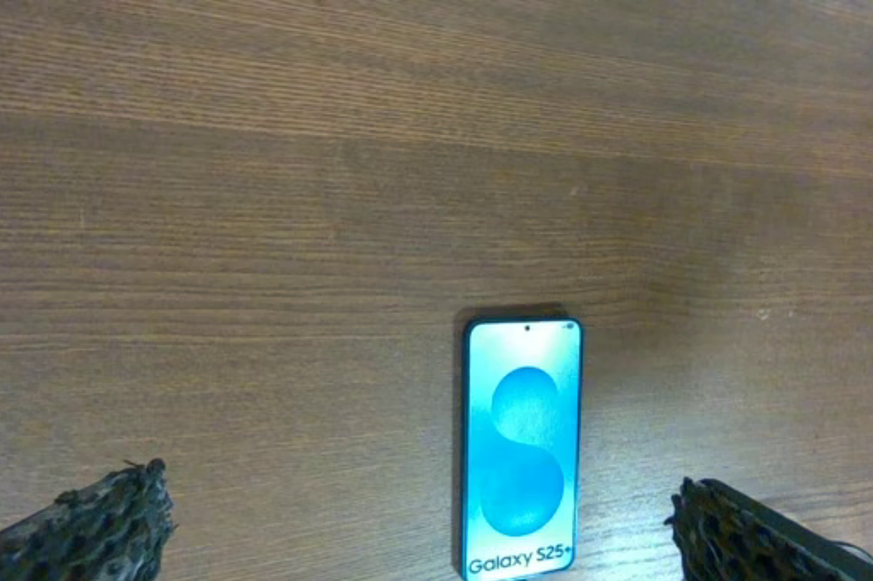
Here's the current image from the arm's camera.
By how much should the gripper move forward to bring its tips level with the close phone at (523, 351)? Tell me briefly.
207 mm ahead.
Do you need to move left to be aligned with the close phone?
No
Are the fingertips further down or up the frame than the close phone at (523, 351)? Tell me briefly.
In the frame, the fingertips appear further down.
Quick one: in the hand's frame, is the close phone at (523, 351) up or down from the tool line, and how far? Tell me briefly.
It's 91 mm down.
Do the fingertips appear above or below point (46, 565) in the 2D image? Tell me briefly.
In the 2D image, the fingertips are above point (46, 565).
